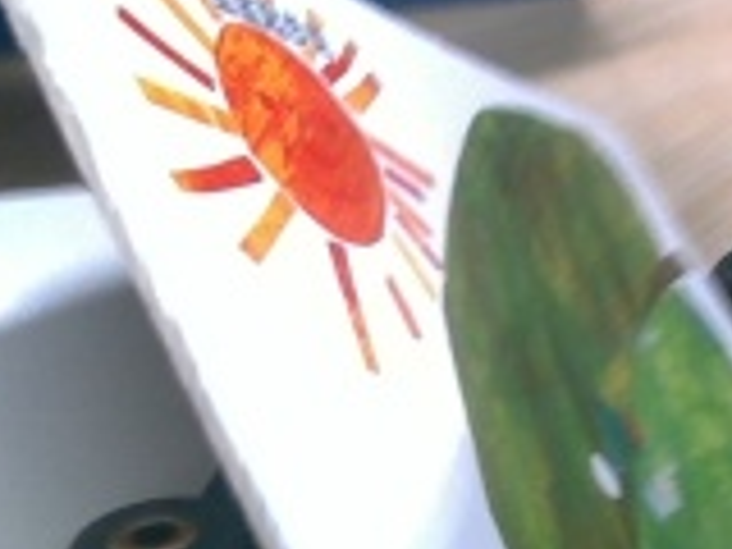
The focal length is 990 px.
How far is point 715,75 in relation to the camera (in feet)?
1.04

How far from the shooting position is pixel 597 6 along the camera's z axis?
288 mm

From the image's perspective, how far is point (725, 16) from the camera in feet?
1.18

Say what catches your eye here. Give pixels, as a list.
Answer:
- cover [487,368]

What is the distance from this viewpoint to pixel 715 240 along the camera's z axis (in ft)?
0.84

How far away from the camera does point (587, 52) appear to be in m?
0.27

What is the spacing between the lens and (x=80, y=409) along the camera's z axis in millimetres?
115
